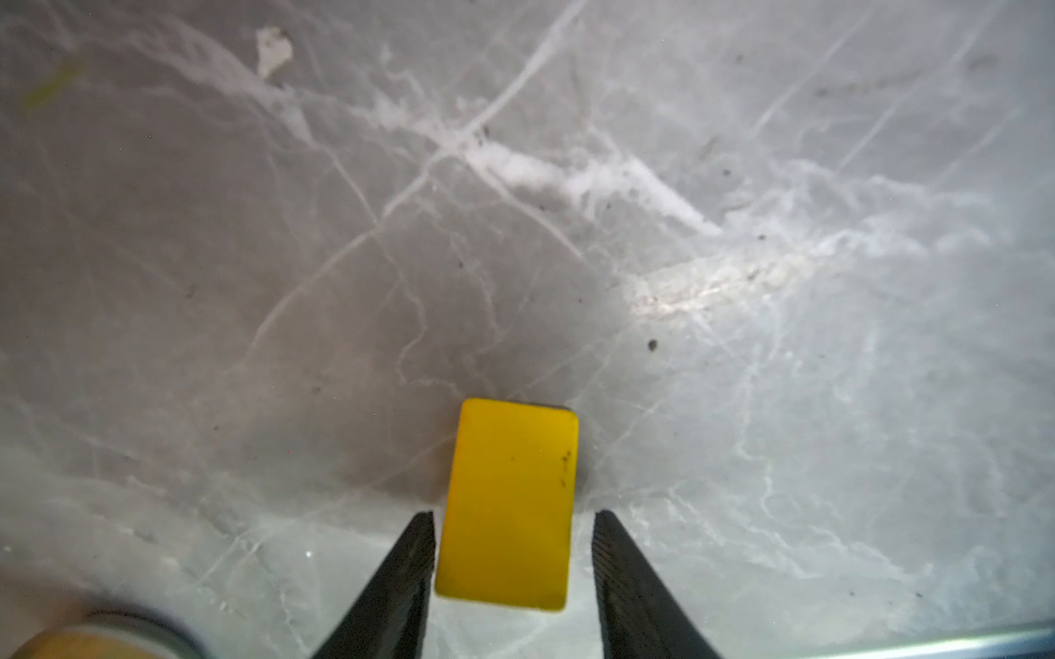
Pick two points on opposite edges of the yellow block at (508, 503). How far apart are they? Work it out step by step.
True span ≈ 2.9 cm
Edge pixels: (448, 496), (571, 511)
Span in the image = √((571 − 448)² + (511 − 496)²) = 124 px
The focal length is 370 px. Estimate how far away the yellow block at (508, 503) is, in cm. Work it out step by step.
Distance = focal length × true span ÷ span in the image = 370 × 2.9 ÷ 124 = 8.7 cm
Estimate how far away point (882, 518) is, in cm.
10.1
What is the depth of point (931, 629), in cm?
11.9
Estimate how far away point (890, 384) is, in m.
0.084
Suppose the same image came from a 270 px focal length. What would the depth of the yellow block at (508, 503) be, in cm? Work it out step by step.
Distance = focal length × true span ÷ span in the image = 270 × 2.9 ÷ 124 = 6.3 cm
